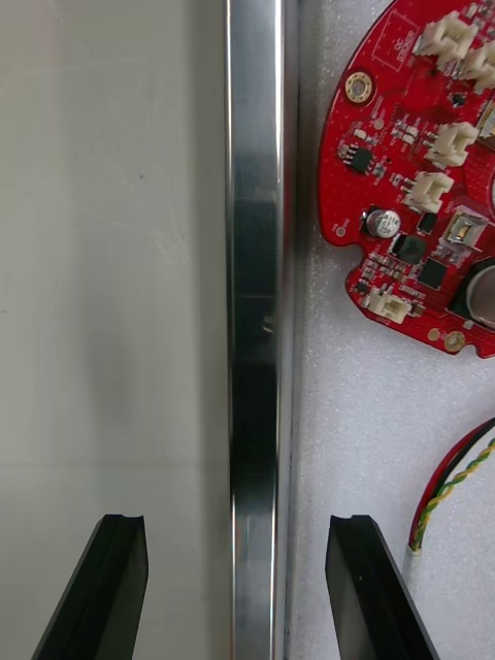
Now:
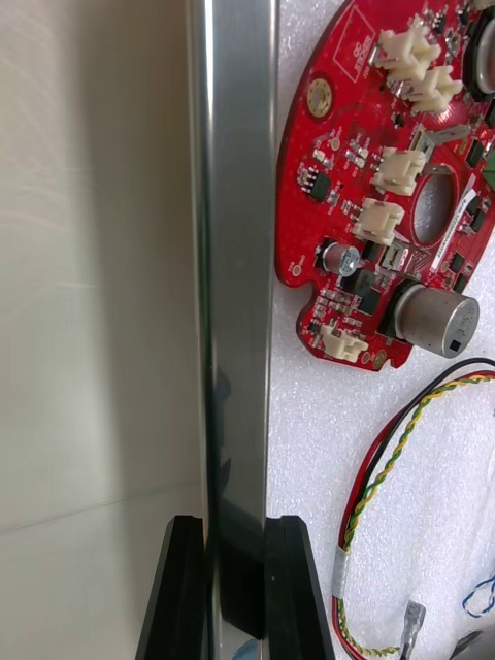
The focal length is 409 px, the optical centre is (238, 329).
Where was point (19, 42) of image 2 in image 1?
out of view
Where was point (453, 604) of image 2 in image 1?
out of view
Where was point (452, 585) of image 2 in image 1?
out of view
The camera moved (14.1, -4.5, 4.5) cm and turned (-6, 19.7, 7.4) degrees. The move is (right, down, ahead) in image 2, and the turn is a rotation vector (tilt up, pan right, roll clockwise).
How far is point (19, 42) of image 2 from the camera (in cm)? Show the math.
In image 1: out of view, so can't triangulate
Depth ≈ 8.3 cm
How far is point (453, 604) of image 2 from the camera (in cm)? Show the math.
In image 1: out of view, so can't triangulate
Depth ≈ 29.3 cm
